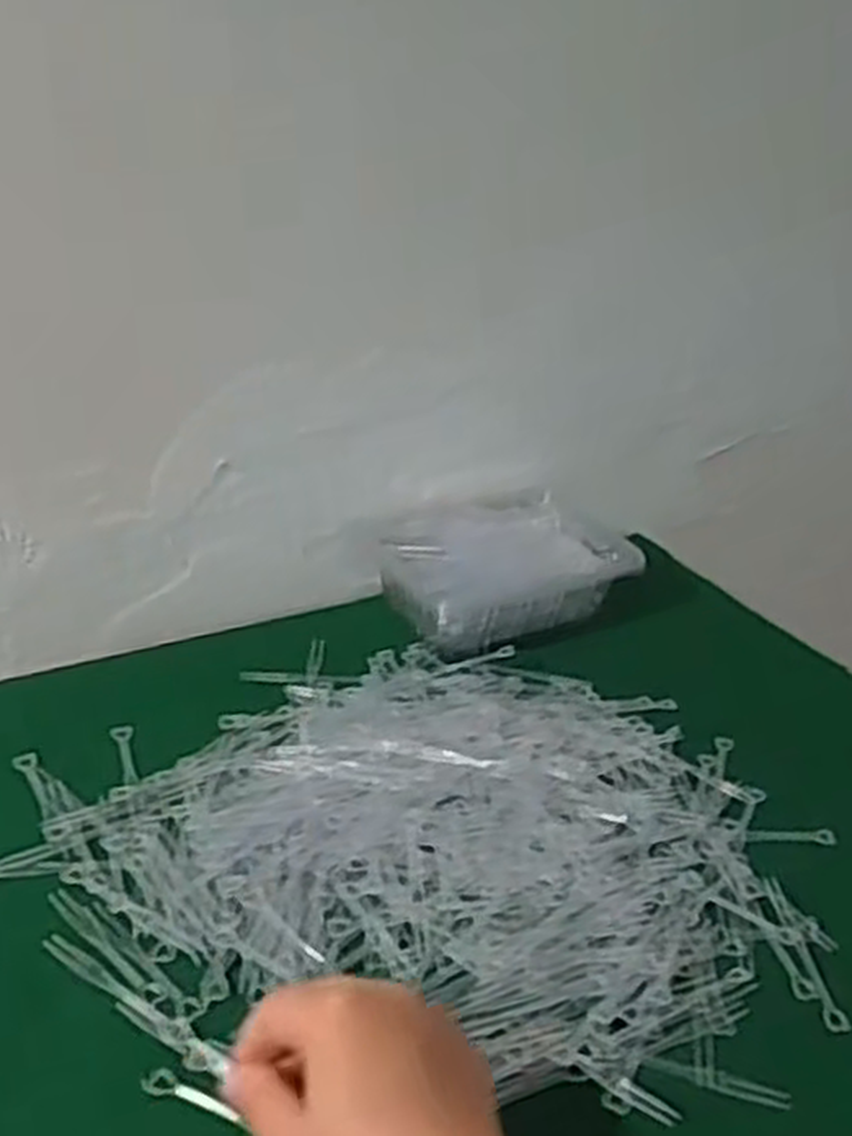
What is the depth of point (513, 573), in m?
0.76
